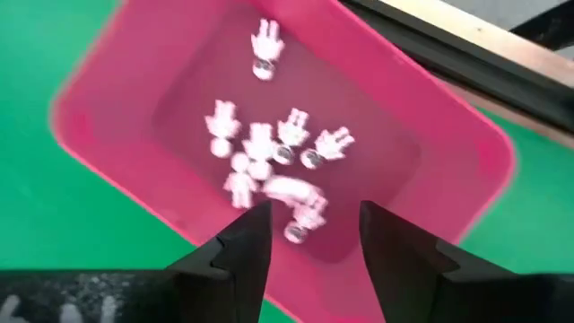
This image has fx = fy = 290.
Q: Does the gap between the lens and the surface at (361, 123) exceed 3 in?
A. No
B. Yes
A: B
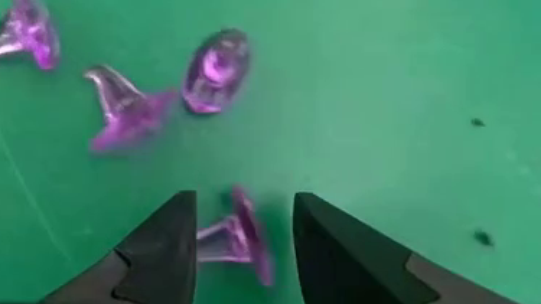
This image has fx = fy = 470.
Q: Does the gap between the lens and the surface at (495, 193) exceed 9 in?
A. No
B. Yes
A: A
